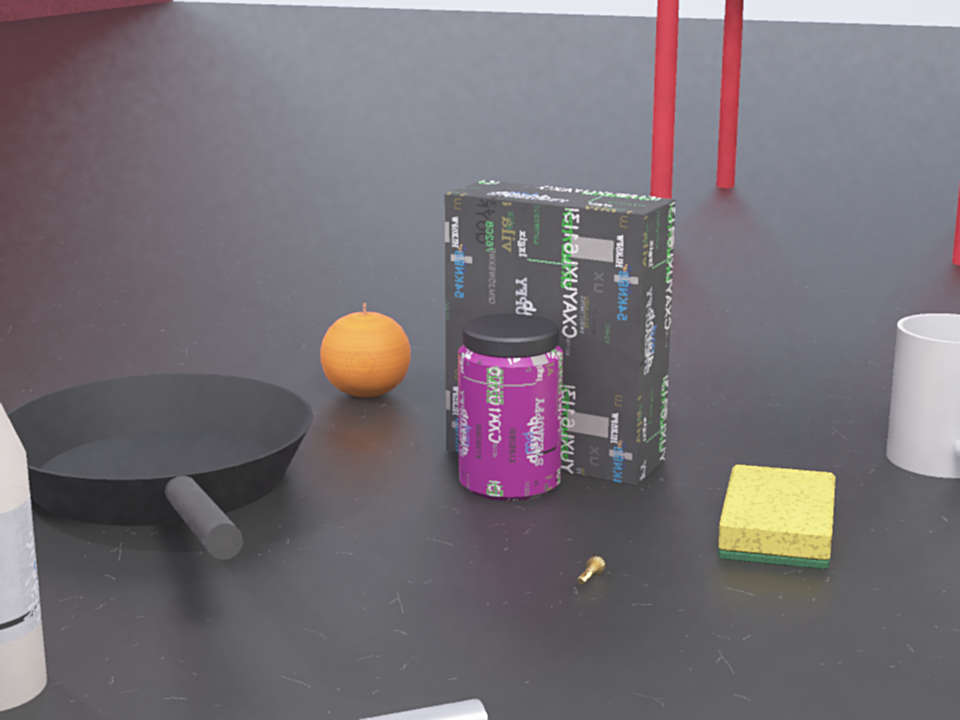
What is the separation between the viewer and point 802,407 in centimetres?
133.3

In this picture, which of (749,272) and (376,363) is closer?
(376,363)

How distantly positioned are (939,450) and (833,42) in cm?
349.9

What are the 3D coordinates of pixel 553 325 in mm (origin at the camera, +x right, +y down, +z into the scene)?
(54, -25, 1123)

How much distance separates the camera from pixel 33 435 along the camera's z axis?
119.2cm

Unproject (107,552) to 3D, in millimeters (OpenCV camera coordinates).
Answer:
(-254, 131, 1041)

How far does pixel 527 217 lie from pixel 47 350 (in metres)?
0.587

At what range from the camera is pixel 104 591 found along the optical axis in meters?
0.984

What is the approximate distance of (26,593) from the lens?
838mm

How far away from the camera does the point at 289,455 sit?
1131 mm

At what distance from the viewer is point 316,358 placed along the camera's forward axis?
1.469m

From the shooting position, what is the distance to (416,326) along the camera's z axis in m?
1.577

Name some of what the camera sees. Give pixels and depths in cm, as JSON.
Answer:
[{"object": "box", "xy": [592, 303], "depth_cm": 113.4}, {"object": "pan", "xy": [161, 444], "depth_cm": 123.1}]

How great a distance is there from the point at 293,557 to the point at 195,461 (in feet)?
0.641

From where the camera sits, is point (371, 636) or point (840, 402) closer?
point (371, 636)

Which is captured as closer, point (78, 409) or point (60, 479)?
point (60, 479)

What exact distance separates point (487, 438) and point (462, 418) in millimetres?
28

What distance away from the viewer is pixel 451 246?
1.178 m
